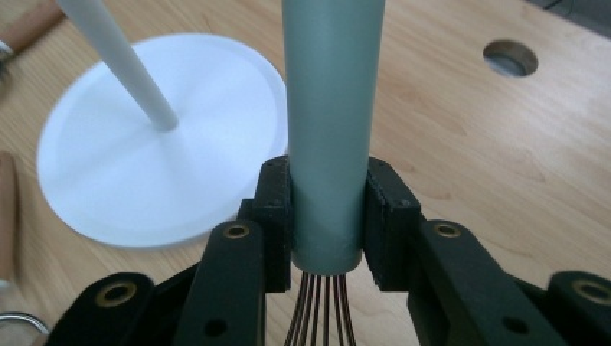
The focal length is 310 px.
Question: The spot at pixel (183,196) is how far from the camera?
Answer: 9 inches

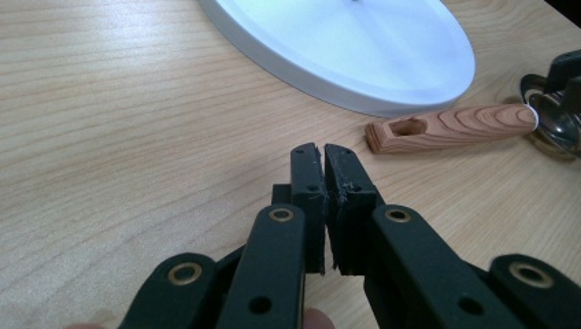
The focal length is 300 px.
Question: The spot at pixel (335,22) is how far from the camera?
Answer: 7 inches

